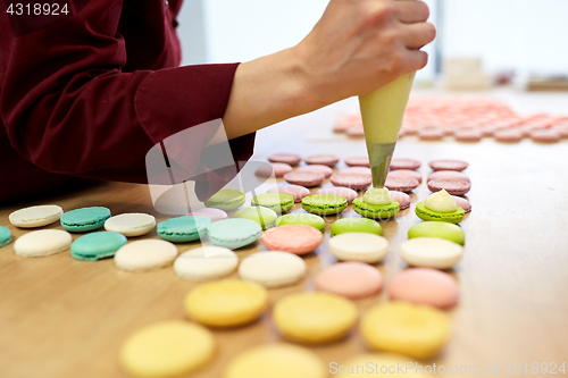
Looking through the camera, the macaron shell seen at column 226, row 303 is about 39.0 cm away.
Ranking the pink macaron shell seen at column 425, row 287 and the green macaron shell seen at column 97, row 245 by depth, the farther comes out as the green macaron shell.
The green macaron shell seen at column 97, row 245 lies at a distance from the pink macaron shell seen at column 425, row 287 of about 24.3 cm.
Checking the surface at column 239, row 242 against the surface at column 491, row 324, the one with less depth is the surface at column 491, row 324.
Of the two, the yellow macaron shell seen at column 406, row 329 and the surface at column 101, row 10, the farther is the surface at column 101, row 10.
